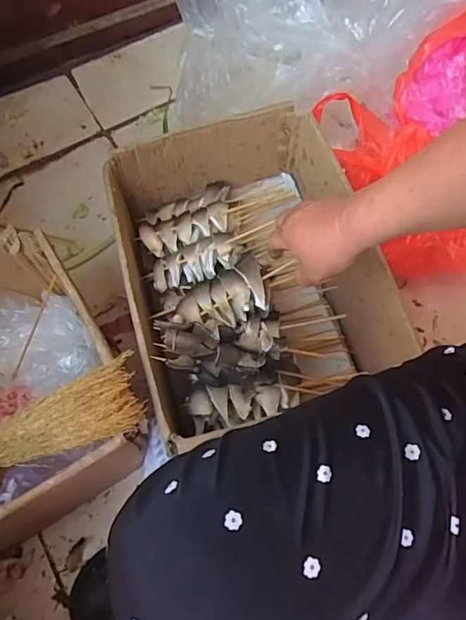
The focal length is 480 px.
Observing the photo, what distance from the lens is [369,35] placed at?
33.54 inches

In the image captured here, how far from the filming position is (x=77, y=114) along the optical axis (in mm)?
991

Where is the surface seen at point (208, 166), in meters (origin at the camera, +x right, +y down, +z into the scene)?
(-0.038, -0.218, 0.729)

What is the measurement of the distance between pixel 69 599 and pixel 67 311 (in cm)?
37.5

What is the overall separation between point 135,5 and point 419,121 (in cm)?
65.2

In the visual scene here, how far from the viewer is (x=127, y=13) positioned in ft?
3.40

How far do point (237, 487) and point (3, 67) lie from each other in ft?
3.45

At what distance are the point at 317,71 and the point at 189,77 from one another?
0.781ft

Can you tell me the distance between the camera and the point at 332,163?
0.63m

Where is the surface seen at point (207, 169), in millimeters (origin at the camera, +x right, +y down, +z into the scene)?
(-39, -214, 733)

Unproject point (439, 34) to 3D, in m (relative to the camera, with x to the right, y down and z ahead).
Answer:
(0.341, -0.454, 0.794)

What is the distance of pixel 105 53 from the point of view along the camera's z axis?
3.491ft

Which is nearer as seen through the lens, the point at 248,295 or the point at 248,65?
the point at 248,295

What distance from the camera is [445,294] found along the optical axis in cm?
79.9

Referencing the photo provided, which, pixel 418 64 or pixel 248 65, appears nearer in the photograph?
pixel 418 64

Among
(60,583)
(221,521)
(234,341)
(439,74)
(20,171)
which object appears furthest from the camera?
(20,171)

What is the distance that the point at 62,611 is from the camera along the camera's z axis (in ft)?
2.05

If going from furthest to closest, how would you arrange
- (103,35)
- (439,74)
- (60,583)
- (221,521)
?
(103,35) → (439,74) → (60,583) → (221,521)

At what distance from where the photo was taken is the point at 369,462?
0.25m

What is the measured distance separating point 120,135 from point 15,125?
21.2cm

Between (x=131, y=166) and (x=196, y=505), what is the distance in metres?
0.55

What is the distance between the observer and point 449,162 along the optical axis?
347 millimetres

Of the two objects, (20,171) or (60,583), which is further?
(20,171)
